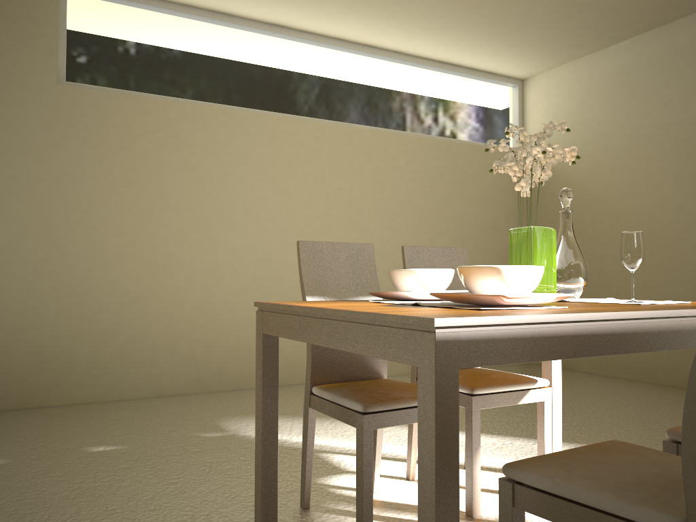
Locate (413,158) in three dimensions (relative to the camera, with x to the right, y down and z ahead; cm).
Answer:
(61, -95, 558)

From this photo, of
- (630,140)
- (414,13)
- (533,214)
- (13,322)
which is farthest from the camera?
(533,214)

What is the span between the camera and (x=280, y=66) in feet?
16.7

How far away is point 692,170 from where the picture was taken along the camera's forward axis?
4792mm

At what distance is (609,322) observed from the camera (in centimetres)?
143

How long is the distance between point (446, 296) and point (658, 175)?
4.21 m

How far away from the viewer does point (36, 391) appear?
159 inches

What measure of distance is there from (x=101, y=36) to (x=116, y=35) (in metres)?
0.11

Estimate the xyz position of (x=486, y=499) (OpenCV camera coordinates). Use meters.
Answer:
(0.55, 0.94, 2.37)

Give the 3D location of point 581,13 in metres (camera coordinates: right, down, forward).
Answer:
(1.86, -1.97, 4.81)

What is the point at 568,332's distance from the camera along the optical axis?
1.36 metres

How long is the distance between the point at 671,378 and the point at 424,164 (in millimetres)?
2769

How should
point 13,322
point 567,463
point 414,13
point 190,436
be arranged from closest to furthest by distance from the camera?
point 567,463
point 190,436
point 13,322
point 414,13

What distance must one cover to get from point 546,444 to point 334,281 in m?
1.05

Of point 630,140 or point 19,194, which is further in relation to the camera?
point 630,140

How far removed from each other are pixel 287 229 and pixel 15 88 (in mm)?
2142

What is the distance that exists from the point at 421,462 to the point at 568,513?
29 centimetres

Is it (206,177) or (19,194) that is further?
(206,177)

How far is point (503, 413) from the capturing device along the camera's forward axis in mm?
3920

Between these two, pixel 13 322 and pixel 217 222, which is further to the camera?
pixel 217 222

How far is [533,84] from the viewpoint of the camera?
20.6ft

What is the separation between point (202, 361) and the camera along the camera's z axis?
4576 millimetres

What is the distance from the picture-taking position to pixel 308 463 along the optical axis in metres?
2.26
